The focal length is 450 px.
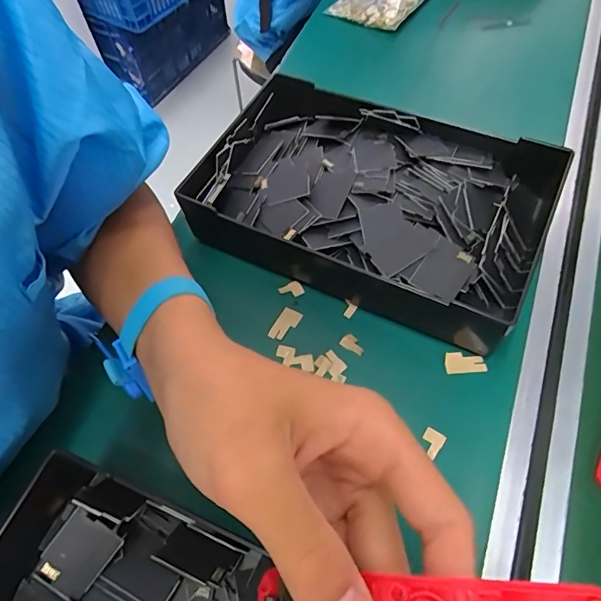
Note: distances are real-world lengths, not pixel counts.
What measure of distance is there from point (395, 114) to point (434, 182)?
0.217 feet

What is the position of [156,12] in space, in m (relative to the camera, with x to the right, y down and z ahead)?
(-0.399, -0.799, 1.260)

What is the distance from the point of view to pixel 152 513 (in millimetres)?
274

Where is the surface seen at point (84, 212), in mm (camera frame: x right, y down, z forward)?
(-135, -55, 283)

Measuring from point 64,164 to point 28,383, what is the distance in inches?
4.94

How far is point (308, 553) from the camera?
0.141 metres

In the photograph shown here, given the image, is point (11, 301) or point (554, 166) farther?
point (554, 166)

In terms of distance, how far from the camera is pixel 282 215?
1.099 feet

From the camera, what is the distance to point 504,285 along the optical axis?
0.318m

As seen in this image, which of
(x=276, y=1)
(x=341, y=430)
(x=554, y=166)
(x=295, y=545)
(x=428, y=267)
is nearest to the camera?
(x=295, y=545)

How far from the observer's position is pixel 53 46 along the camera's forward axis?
210mm

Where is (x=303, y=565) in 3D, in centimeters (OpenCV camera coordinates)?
(0.1, 8.3, 14.2)

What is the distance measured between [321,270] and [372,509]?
0.636 ft

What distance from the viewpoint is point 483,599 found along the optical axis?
5.40 inches

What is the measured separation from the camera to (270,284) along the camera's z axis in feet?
1.194

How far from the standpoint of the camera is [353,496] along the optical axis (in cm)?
18.4

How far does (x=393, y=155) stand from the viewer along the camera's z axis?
1.163 ft

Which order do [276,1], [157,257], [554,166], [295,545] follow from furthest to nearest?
[276,1]
[554,166]
[157,257]
[295,545]

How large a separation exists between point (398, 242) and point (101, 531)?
0.811 feet

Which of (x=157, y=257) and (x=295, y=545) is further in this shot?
(x=157, y=257)

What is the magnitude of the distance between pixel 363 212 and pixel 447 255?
2.58 inches

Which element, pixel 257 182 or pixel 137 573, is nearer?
pixel 137 573

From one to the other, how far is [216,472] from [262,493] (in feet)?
0.060
